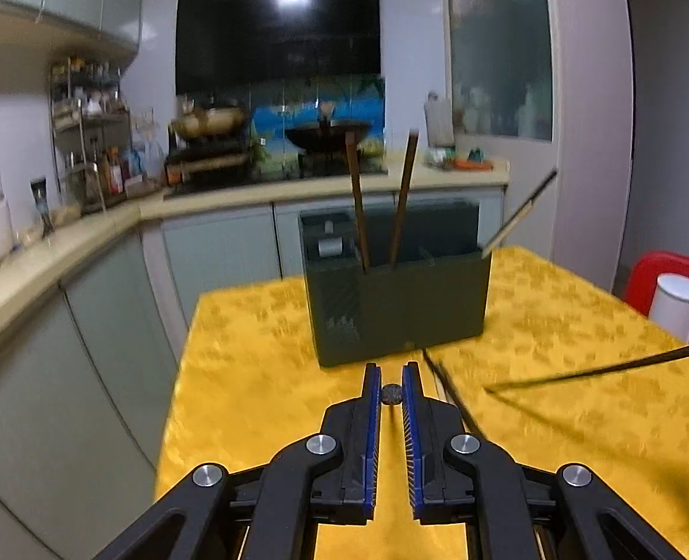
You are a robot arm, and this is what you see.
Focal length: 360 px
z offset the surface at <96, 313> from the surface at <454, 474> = 65 cm.
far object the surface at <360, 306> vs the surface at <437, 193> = The surface at <437, 193>.
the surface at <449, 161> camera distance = 114 cm.
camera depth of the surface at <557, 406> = 30 cm.
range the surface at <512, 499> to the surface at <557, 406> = 31 cm.
